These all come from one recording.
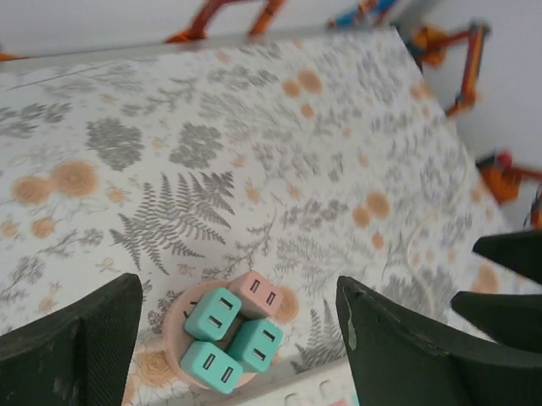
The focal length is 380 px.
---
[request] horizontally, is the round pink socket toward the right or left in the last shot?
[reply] Left.
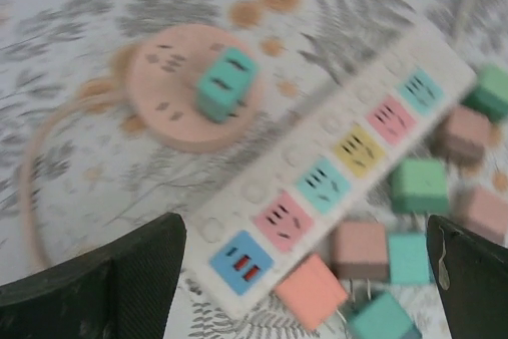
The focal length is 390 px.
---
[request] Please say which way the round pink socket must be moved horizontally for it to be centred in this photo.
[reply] Right.
